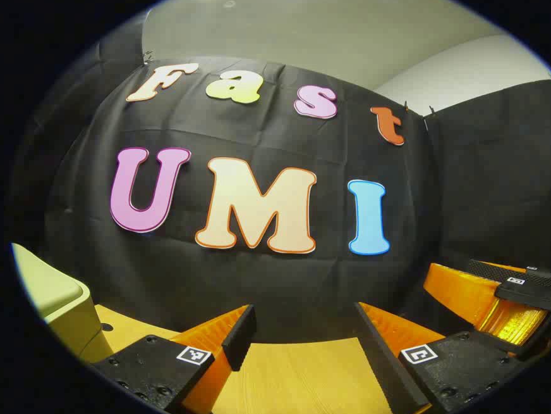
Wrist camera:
- Which one is closer to the lens, the spot at <416, 76> or the spot at <275, 337>, in this image?
- The nearer one is the spot at <275, 337>.
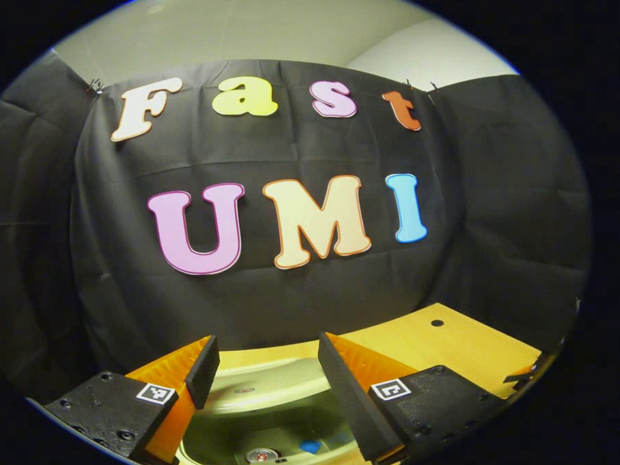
- Which one is closer to the lens, the spot at <109, 130> or the spot at <330, 94>, in this image?
- The nearer one is the spot at <109, 130>.
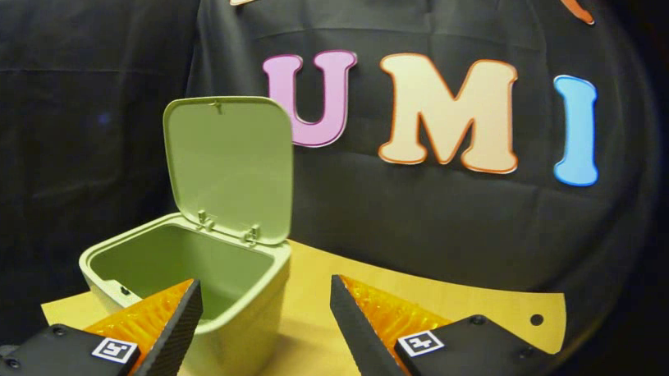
- Which one is closer to the lens, the spot at <210, 109> or the spot at <467, 66>, in this image?
- The nearer one is the spot at <210, 109>.
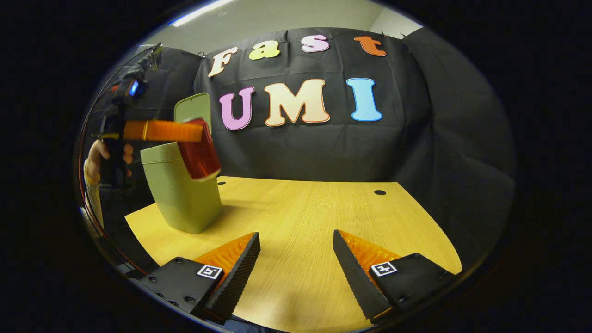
- Which one is closer to the lens, the bin @ <182, 189> or the table @ <305, 212>, in this image?
- The nearer one is the bin.
